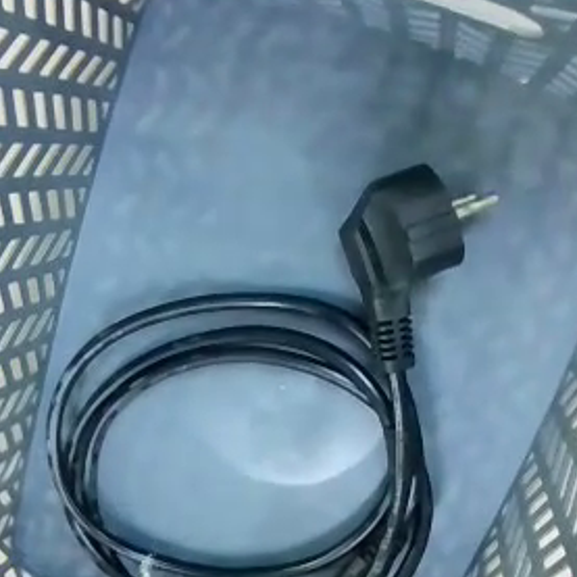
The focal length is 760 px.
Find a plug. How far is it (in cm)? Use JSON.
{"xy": [405, 238], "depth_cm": 23.2}
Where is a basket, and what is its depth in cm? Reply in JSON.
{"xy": [159, 76], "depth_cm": 27.8}
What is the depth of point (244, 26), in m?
0.264
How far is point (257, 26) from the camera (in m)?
0.262
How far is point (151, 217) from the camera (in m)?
0.296
